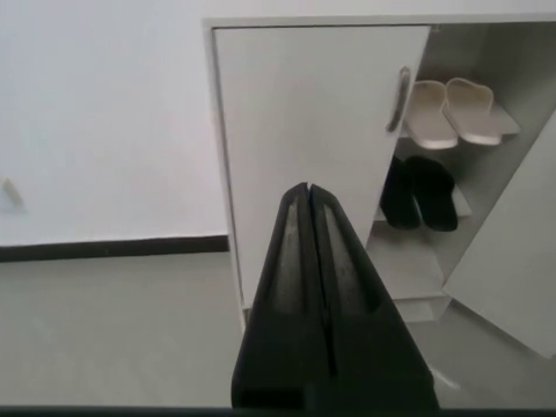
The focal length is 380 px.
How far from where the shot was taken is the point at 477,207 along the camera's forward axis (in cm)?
73.6

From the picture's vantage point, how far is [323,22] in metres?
0.396

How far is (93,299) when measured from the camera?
99.2cm

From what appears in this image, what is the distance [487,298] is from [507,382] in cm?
26.0

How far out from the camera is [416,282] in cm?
90.2

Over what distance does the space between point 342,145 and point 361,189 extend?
0.321 ft

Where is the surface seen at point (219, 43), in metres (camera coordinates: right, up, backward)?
(-0.061, 0.173, -0.399)

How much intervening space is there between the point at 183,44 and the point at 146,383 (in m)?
0.728

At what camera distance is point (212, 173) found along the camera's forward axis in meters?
0.883

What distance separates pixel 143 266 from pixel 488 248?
2.791 feet

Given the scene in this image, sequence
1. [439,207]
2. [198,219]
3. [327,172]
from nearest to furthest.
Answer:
[327,172]
[439,207]
[198,219]

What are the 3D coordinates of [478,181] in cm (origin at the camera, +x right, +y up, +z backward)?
(38.9, 5.3, -73.3)

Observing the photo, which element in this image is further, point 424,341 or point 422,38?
point 424,341

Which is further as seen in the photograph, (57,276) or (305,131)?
(57,276)

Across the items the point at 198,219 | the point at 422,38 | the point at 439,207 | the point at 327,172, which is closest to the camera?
the point at 422,38

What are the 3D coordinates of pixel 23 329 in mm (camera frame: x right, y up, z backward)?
(-634, -302, -939)

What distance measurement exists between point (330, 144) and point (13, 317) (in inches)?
37.06

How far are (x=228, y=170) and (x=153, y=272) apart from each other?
0.632m

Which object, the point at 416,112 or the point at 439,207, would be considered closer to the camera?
the point at 416,112

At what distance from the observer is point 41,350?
2.977 feet

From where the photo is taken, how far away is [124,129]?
79.1 cm

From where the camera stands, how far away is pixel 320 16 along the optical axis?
0.390 m

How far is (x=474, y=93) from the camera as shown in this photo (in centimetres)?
62.8
